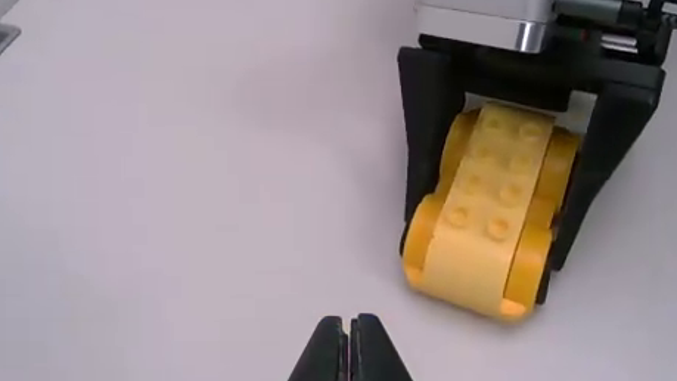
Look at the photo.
Along its longest axis, how long is the yellow car? No need to be exact. Use a full sentence. Lengthwise, the yellow car comes in at around 89 mm.
Does the yellow car measure less than 20 mm from side to side? Return a boolean. False
How far does the yellow car lie from the point of view of this shot? No need to be exact. Use a full sentence. Along the camera's viewing axis, the yellow car is 231 mm out.
